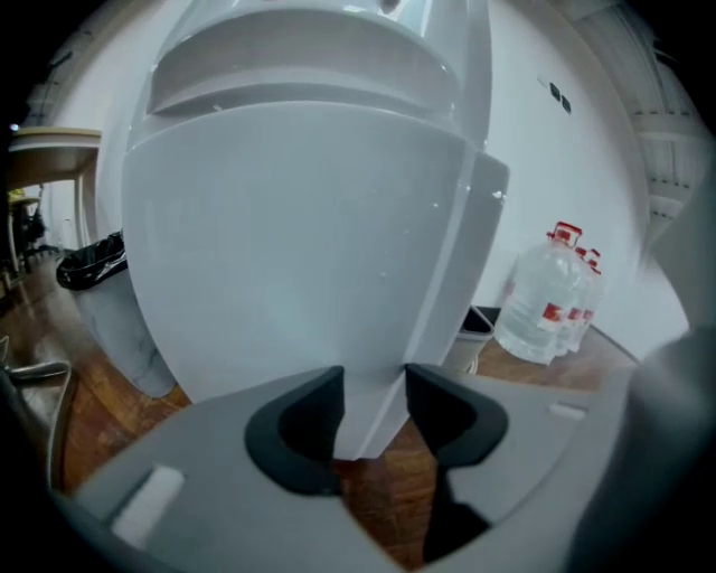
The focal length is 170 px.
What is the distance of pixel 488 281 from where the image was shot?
23.91 inches

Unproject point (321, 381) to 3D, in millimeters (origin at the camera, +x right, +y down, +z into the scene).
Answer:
(-23, 53, 84)

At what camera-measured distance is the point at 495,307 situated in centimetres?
65.9

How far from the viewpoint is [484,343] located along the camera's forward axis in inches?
11.14

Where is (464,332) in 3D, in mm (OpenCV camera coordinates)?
(183, 85, 269)

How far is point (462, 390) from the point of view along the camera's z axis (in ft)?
0.208

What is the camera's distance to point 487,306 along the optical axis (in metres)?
0.655

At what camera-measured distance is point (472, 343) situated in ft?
0.905

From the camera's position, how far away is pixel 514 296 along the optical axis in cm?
55.0

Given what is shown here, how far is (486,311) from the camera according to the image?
65.2 centimetres

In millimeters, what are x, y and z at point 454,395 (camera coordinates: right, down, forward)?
(41, 49, 62)

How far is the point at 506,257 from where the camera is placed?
1.869 feet
